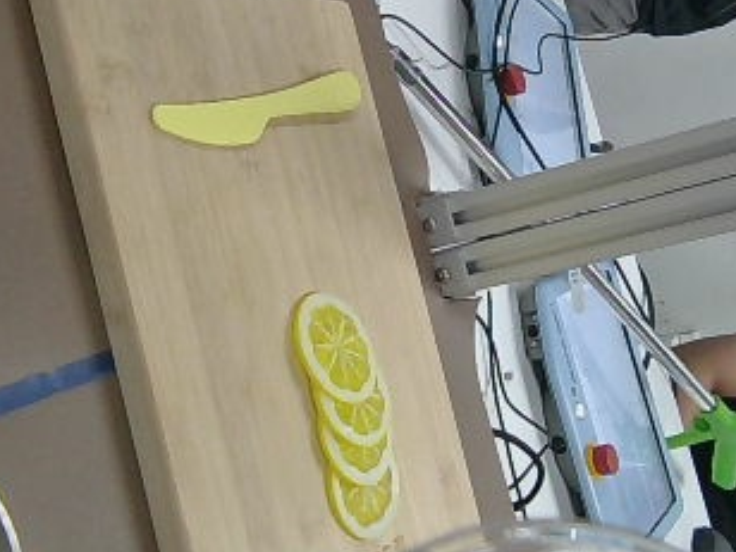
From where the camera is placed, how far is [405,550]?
0.588m

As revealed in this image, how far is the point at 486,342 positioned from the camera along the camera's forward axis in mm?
968

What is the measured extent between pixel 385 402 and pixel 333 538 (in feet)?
0.254

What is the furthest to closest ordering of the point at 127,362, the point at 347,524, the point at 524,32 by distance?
the point at 524,32
the point at 347,524
the point at 127,362

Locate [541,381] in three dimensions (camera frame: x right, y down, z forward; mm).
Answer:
(162, 98, 1029)

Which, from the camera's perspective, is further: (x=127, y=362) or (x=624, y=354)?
(x=624, y=354)

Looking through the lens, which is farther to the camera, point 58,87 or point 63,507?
point 58,87

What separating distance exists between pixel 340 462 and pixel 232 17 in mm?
227

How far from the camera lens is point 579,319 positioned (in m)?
1.090

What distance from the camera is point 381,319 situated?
612 millimetres

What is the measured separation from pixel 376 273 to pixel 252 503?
0.548ft

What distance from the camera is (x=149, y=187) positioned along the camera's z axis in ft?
1.581

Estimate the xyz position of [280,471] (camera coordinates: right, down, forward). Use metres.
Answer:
(-0.039, 0.089, 0.515)

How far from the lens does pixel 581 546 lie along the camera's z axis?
0.550 feet

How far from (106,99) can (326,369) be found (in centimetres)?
16.9

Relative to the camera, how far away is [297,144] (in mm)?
579

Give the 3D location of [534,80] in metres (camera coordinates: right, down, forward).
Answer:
(0.171, -0.202, 1.123)

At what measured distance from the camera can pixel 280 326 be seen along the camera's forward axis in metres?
0.537

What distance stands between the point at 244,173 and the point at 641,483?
73.3 centimetres

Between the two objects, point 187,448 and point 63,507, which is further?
point 187,448

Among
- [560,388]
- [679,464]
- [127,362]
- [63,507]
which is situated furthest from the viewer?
[679,464]

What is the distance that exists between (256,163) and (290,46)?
8.2 centimetres

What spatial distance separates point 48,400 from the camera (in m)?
0.437
